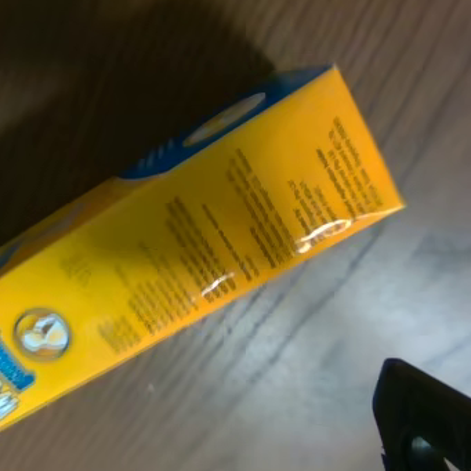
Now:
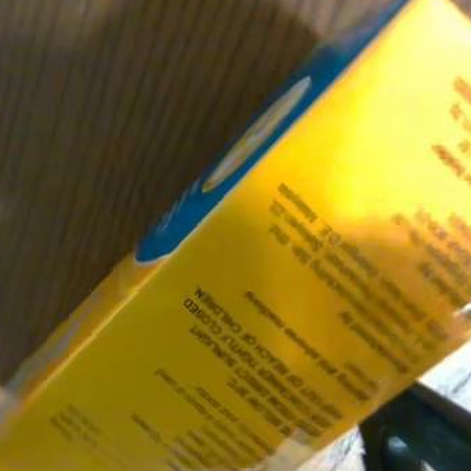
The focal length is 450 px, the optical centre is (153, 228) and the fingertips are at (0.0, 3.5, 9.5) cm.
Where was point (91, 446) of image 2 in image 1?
[83, 284]
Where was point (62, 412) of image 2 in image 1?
[71, 257]
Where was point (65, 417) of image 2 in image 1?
[72, 261]
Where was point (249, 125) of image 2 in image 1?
[219, 111]
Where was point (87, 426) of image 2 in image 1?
[84, 269]
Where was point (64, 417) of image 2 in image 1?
[71, 260]
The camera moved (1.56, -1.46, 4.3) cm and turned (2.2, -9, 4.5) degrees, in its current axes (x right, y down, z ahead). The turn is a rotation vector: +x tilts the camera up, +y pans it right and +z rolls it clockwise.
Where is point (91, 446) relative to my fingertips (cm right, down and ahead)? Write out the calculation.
In image 1: (83, 284)
Lens distortion: small
With the camera's turn undone = (83, 284) rotated by (-2.2, 9, -4.5) degrees = (159, 303)
Shift in y = 303 − 446 = -143 px
Pixels from centre = 303 − 228 = 75 px
Depth = (focal length × move down − pixels from centre × move ahead) / shift = (450 × (-1.46) − 75 × 4.3) / (-143) = (-657 − 322.5) / (-143) = -979.5 / (-143) = 6.8 cm
Right of the camera = (x − centre x) × depth / focal length = (91 − 153) × 6.8 / 450 = -0.9 cm
Down from the camera = (y − centre y) × depth / focal length = (446 − 228) × 6.8 / 450 = 3.3 cm
Offset = (right, down, depth) − fingertips = (-0.9, 3.3, 6.8) − (0.0, 3.5, 9.5) = (-0.9, -0.2, -2.7) cm
Between the fingers? maybe
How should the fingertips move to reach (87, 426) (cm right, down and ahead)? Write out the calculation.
In image 1: (84, 269)
Lens distortion: small
With the camera's turn undone = (84, 269) rotated by (-2.2, 9, -4.5) degrees = (159, 288)
Shift in y = 288 − 426 = -138 px
Pixels from centre = 288 − 228 = 60 px
Depth = (focal length × move down − pixels from centre × move ahead) / shift = (450 × (-1.46) − 60 × 4.3) / (-138) = (-657 − 258) / (-138) = -915 / (-138) = 6.6 cm
Right of the camera = (x − centre x) × depth / focal length = (87 − 153) × 6.6 / 450 = -1.0 cm
Down from the camera = (y − centre y) × depth / focal length = (426 − 228) × 6.6 / 450 = 2.9 cm
Offset = (right, down, depth) − fingertips = (-1.0, 2.9, 6.6) − (0.0, 3.5, 9.5) = (-1.0, -0.6, -2.9) cm
Between the fingers? maybe
